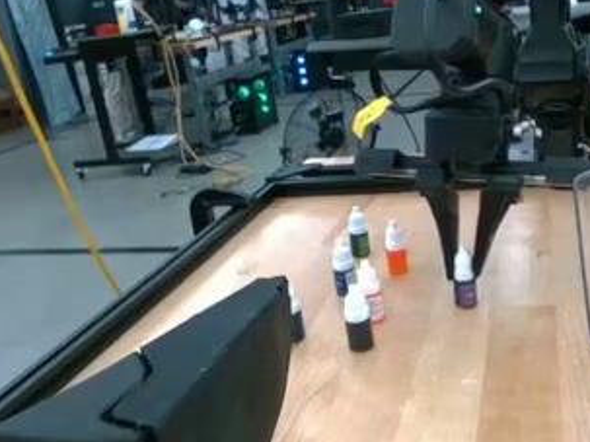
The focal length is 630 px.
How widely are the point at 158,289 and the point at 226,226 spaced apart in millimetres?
133

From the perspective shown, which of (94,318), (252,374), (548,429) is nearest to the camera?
(252,374)

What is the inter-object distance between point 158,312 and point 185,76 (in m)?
3.859

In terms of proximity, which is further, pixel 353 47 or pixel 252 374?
pixel 353 47

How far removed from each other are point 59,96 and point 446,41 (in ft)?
17.044

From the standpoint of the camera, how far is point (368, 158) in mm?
493

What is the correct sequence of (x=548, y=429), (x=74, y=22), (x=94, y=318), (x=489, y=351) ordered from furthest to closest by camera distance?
(x=74, y=22) → (x=94, y=318) → (x=489, y=351) → (x=548, y=429)

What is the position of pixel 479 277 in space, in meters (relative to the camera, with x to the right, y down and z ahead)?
(0.158, 0.049, 0.527)

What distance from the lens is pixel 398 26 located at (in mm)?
422

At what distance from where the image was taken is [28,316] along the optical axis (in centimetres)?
255.9

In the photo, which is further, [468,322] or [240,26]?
[240,26]

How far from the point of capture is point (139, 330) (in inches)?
21.73

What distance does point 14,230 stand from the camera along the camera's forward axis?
3.606m

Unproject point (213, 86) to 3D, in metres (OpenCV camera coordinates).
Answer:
(-0.562, -0.955, 4.570)

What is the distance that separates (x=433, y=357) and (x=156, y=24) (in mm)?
3693

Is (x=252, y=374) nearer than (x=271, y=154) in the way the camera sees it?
Yes

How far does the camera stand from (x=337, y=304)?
0.532m

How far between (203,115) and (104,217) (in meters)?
1.153

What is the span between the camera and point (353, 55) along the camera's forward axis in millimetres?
1229

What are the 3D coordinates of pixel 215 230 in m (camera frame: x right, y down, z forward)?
(-0.083, 0.009, 0.707)

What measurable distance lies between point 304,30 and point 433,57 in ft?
15.668

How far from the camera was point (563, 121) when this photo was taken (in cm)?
69.9

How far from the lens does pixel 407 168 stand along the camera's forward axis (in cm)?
48.4
